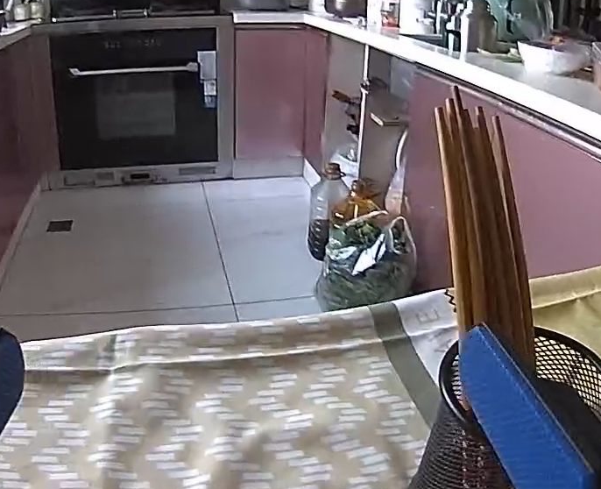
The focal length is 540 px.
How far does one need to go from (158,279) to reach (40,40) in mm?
1219

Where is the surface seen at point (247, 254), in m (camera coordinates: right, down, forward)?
(-0.195, 0.038, 1.995)

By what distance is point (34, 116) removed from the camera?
7.107 feet

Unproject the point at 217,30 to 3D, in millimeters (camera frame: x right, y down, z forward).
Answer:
(-357, -943, 2235)

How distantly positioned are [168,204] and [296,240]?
618 mm

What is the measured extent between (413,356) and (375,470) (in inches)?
4.42

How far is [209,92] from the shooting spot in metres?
2.366

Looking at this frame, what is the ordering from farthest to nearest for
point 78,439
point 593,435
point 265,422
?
point 265,422 → point 78,439 → point 593,435

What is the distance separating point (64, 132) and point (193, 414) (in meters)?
2.276

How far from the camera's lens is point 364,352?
1.288 feet

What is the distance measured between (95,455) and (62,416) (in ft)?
0.139

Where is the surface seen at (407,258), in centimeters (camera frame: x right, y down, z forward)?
(30.0, 4.4, 149.3)

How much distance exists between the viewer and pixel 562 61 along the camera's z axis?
1.063 m

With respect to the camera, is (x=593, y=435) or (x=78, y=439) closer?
(x=593, y=435)

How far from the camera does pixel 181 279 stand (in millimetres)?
1810

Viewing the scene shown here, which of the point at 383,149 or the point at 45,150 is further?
the point at 45,150

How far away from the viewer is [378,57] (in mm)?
1748

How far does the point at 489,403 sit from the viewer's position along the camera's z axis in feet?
0.332

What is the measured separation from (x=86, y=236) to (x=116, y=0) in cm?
111.4

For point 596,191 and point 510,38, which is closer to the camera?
point 596,191

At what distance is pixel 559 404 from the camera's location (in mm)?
83

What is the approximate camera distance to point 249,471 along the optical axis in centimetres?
29.3

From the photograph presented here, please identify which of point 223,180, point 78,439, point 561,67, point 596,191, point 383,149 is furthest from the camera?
point 223,180
